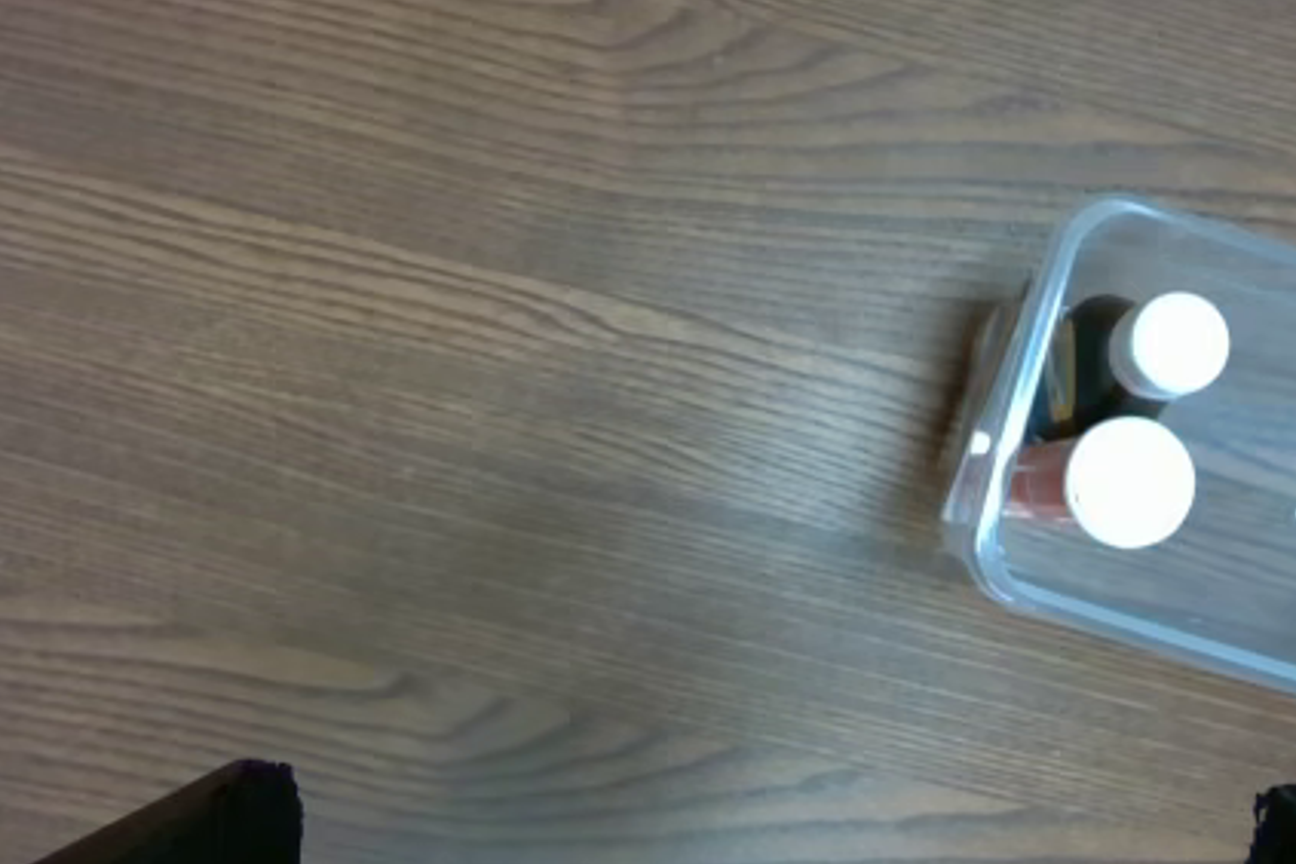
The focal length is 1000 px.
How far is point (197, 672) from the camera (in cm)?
38.1
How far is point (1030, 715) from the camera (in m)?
0.403
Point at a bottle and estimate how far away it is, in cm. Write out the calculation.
Location: (1138, 353)
Edges: (1042, 379), (1226, 328)
Span in pixels = √((1226 − 1042)² + (379 − 328)²) = 191 px
Real span ≈ 5.9 cm
Depth = focal length × real span / span in pixels = 1000 × 5.9 / 191 = 30.9 cm
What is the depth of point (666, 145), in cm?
39.9
